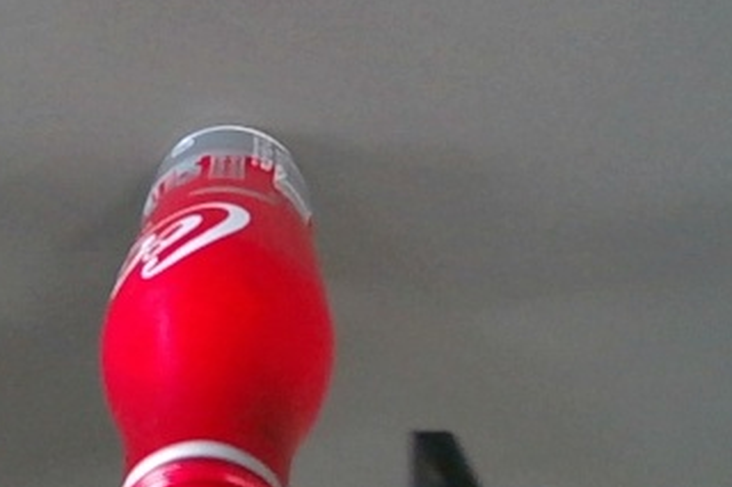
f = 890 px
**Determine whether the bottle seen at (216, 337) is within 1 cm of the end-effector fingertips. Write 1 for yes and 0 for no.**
0

